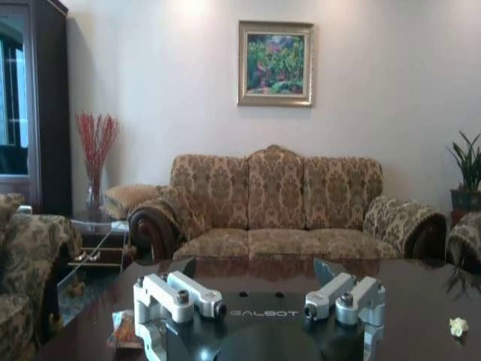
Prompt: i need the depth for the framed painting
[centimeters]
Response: Approximately 262 cm.

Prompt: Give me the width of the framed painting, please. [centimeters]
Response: Approximately 79 cm.

